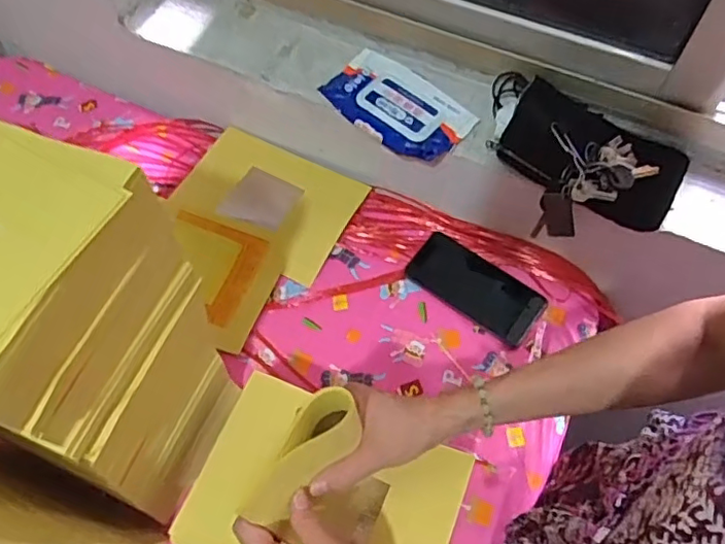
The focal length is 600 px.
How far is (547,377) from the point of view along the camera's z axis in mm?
469

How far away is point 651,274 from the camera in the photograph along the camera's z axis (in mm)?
685

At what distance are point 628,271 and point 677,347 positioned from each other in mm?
281

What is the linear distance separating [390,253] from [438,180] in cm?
11.1

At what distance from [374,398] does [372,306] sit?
264 mm

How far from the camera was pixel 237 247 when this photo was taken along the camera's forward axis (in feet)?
2.517

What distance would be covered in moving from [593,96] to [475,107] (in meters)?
0.128

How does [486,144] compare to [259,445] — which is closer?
[259,445]

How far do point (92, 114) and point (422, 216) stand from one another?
1.713 ft

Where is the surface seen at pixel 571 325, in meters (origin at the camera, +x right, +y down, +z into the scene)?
(0.250, 0.064, 0.720)

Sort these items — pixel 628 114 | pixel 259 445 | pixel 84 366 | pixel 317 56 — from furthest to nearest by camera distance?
1. pixel 317 56
2. pixel 628 114
3. pixel 259 445
4. pixel 84 366

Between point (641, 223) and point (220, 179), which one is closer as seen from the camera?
point (641, 223)

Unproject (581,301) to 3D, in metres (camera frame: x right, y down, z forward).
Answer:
(0.267, 0.036, 0.732)

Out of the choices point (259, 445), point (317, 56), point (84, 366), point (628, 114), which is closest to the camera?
point (84, 366)

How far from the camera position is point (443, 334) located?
0.716m

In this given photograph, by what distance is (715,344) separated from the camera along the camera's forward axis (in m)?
0.417

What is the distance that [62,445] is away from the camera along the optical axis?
40.8 centimetres

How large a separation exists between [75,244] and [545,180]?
472 millimetres

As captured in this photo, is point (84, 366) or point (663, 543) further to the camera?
point (84, 366)

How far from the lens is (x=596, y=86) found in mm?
645

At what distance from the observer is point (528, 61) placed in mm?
656

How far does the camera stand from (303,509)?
448mm

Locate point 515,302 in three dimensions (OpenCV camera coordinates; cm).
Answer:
(22.2, 4.4, 87.0)
